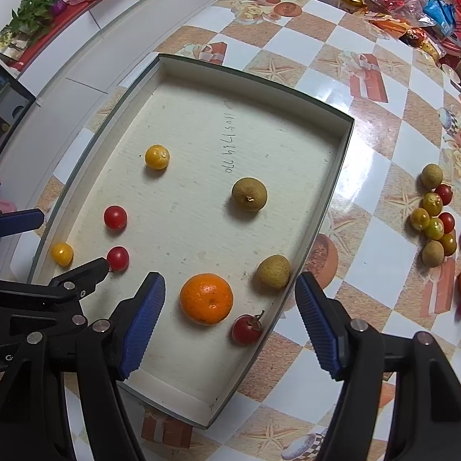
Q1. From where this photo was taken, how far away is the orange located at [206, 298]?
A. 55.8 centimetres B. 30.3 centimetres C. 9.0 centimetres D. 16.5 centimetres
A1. D. 16.5 centimetres

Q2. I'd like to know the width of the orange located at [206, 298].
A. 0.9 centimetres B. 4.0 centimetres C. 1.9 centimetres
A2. B. 4.0 centimetres

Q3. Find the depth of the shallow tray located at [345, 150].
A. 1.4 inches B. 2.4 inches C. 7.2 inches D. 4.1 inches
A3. C. 7.2 inches

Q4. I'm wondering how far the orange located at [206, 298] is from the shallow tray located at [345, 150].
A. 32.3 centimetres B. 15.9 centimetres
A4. B. 15.9 centimetres

